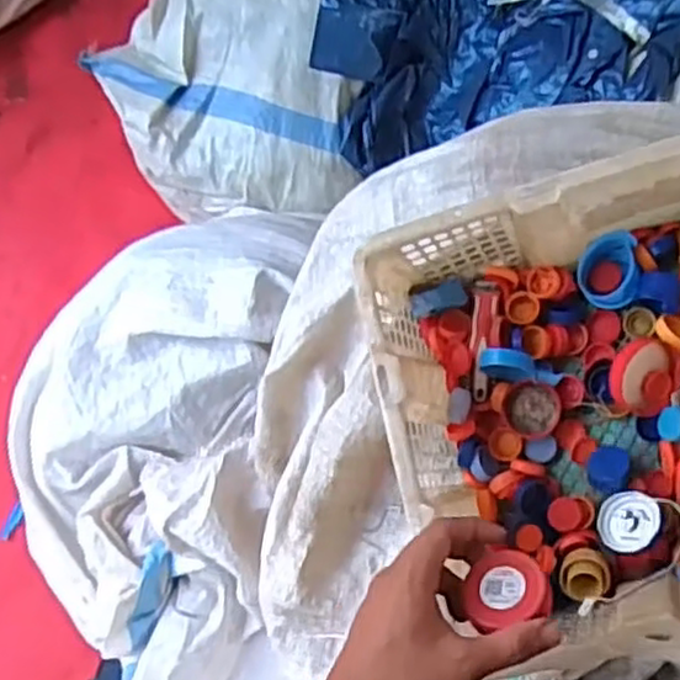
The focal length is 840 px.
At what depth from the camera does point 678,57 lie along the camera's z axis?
3.622 ft

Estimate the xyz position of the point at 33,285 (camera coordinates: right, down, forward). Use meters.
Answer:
(-0.549, -0.096, 1.670)

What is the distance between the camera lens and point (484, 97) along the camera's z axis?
4.123 ft

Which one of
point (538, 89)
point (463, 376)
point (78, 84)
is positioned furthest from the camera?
point (78, 84)

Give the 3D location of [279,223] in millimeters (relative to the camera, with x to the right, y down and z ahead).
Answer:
(-69, -140, 1068)

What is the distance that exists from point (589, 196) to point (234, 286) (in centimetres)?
47.5

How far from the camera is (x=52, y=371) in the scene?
3.517ft

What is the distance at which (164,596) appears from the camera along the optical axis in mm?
984

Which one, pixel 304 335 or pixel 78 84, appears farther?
pixel 78 84

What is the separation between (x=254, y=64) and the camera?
50.51 inches

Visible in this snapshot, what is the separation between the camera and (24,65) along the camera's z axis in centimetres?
168.2

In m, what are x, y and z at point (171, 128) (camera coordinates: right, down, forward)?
(-0.239, -0.308, 1.321)

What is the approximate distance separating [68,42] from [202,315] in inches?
36.35

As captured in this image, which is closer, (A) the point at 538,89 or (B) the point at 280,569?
(B) the point at 280,569

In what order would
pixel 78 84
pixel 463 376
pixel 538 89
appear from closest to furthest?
pixel 463 376 → pixel 538 89 → pixel 78 84

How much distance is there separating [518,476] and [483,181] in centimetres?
27.2

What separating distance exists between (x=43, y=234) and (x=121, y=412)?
2.533ft

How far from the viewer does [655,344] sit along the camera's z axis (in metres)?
0.717

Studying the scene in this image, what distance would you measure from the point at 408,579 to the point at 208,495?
1.503 ft

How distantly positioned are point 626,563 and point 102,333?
2.160 feet

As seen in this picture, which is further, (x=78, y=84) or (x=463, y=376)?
(x=78, y=84)

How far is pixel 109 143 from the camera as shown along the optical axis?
1.741 meters

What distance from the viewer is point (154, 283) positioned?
1030 mm
